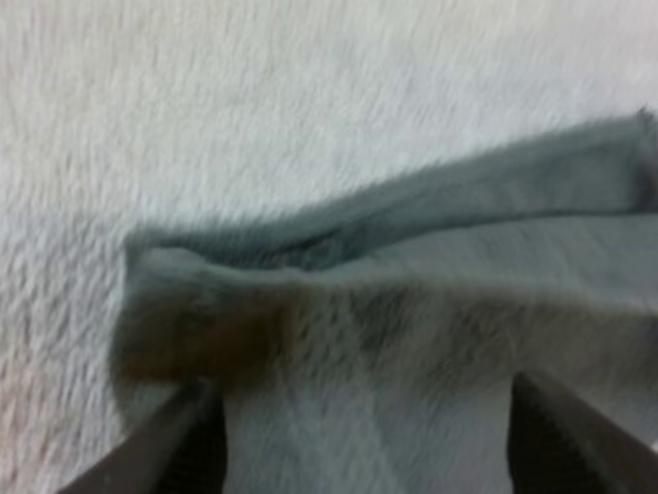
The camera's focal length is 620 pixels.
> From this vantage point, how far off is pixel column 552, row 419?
6.9 cm
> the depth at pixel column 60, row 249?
13.8 cm
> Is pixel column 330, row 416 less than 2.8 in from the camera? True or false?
False
